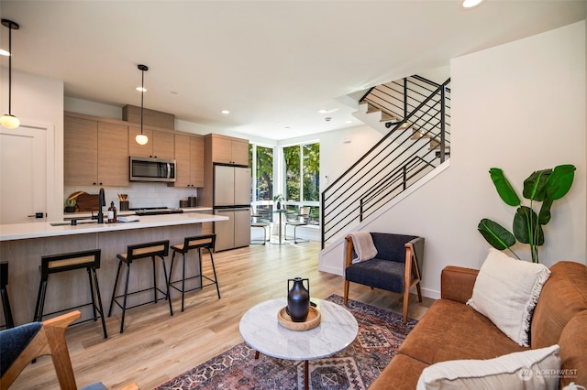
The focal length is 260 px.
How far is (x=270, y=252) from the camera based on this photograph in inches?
227

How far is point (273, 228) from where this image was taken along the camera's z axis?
8.02 m

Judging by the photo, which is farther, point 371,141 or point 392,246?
point 371,141

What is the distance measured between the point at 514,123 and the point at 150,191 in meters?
5.93

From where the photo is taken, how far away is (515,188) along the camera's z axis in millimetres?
2842

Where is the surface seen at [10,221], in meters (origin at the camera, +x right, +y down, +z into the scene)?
(-3.62, 0.33, 3.38)

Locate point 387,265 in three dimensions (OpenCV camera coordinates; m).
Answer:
(1.10, 0.83, 3.07)

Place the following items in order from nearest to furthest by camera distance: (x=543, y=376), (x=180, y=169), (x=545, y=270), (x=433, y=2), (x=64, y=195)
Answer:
(x=543, y=376) → (x=545, y=270) → (x=433, y=2) → (x=64, y=195) → (x=180, y=169)

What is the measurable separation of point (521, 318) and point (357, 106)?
13.3 feet

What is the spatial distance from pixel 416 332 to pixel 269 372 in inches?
43.6

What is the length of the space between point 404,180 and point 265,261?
2.86 metres

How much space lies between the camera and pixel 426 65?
10.9ft

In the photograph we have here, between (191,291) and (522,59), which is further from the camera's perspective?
(191,291)

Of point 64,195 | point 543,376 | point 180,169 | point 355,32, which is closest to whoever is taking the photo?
point 543,376

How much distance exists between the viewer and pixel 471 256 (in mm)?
3078

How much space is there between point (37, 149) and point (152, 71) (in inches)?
74.7

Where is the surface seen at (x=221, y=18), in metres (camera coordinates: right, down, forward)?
(-0.65, -1.59, 2.37)

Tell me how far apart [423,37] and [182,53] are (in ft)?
8.46

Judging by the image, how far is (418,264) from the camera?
10.3 ft

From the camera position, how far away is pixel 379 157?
5.96 m

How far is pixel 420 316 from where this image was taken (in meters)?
2.86

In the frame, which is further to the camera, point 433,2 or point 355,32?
point 355,32

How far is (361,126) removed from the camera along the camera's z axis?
630 cm
